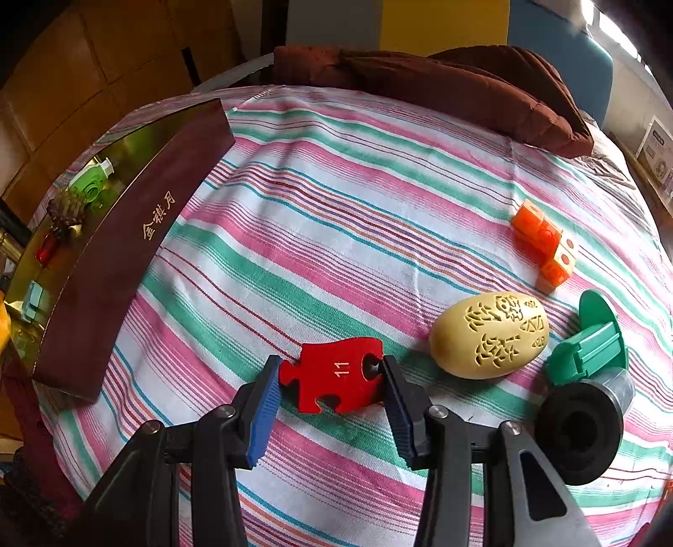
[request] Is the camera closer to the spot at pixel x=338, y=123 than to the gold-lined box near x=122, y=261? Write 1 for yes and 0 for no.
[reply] 0
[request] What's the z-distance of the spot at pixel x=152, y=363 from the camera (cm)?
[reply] Estimated at 11.5 cm.
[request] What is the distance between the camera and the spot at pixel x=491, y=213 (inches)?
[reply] Depth: 6.5 in.
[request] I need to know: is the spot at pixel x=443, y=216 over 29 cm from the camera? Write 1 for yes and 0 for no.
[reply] 0
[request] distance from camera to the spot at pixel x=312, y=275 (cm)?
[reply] That's 14.5 cm.
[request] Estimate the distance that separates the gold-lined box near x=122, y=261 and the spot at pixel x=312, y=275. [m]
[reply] Roughly 0.125 m in a straight line.
